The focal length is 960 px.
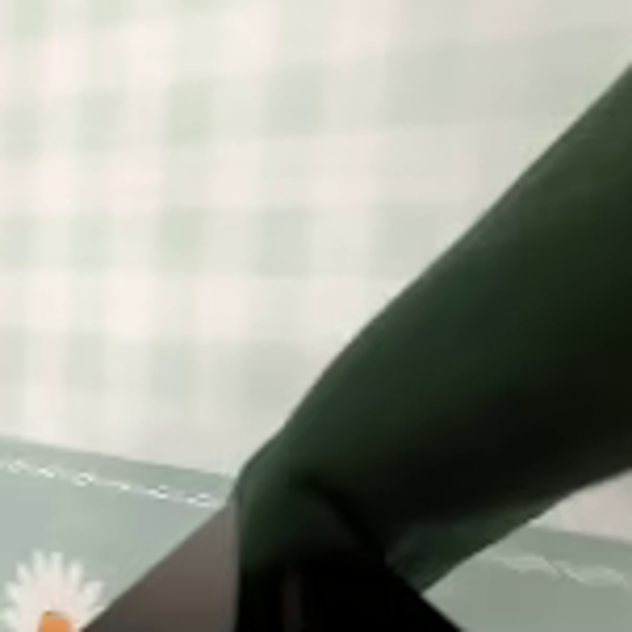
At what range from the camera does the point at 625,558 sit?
0.447 m

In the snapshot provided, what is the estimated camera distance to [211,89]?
57.6 cm

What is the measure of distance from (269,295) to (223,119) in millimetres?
110

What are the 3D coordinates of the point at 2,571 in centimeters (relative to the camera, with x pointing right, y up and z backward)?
(-23.4, -19.1, -69.9)

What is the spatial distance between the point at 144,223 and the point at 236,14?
0.462 ft

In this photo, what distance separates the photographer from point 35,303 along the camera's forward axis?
2.196ft

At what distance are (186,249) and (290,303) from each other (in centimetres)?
8.8

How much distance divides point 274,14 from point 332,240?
0.448ft

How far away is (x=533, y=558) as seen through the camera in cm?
47.1

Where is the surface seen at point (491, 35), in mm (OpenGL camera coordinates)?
(85, 136, -474)

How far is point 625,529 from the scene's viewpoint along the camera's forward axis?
446 millimetres

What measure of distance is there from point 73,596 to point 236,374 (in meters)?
0.220

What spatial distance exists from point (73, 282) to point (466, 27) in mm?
315

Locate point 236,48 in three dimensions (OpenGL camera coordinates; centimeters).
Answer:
(-4.7, 15.7, -56.5)

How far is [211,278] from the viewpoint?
0.579 metres

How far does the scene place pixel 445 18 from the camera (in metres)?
0.488

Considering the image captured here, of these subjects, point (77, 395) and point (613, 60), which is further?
point (77, 395)

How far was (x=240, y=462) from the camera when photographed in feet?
1.870

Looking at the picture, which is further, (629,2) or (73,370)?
(73,370)

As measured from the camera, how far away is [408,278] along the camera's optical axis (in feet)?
1.643
